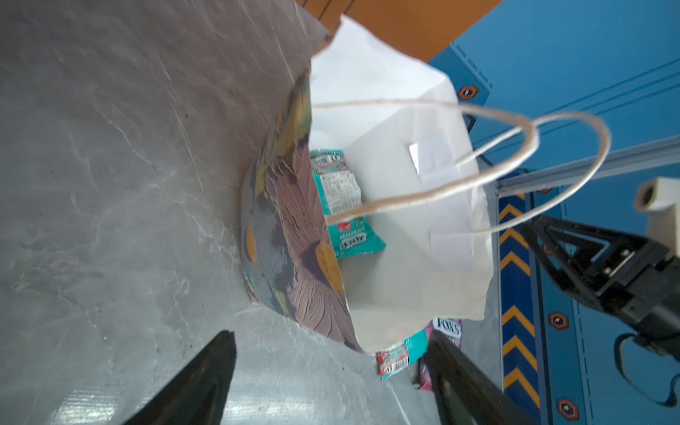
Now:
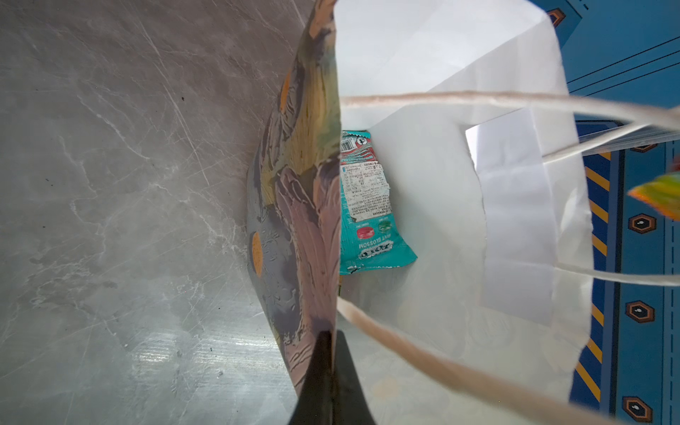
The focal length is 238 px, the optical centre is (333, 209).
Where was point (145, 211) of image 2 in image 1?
[141, 208]
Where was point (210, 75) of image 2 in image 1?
[211, 100]
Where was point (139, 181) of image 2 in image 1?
[139, 181]
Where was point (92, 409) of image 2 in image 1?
[58, 407]
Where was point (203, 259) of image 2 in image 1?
[191, 256]
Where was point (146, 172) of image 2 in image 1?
[147, 173]
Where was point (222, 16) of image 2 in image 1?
[225, 58]
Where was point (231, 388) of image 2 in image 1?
hidden
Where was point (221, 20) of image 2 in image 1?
[224, 61]
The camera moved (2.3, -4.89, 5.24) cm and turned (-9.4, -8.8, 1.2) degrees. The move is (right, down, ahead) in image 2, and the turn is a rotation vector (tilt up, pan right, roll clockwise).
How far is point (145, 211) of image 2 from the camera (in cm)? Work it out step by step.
Match in image 1: (141, 208)
Lens distortion: small
Without the rotation = (141, 208) rotated by (9.4, 8.8, -1.2) degrees = (193, 174)
Disparity in x = 193 − 145 = 48 px
Pixels from centre = 193 − 333 = -140 px
Depth = (focal length × move right − pixels from centre × move ahead) ÷ disparity = (238 × 2.3 − (-140) × 5.24) ÷ 48 = (547.4 − (-733.6)) ÷ 48 = 1281 ÷ 48 = 26.7 cm
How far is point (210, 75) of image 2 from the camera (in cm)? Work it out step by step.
Match in image 1: (211, 100)
Lens distortion: small, but non-square pixels can throw off triangulation
Depth by eye ≈ 29.7 cm
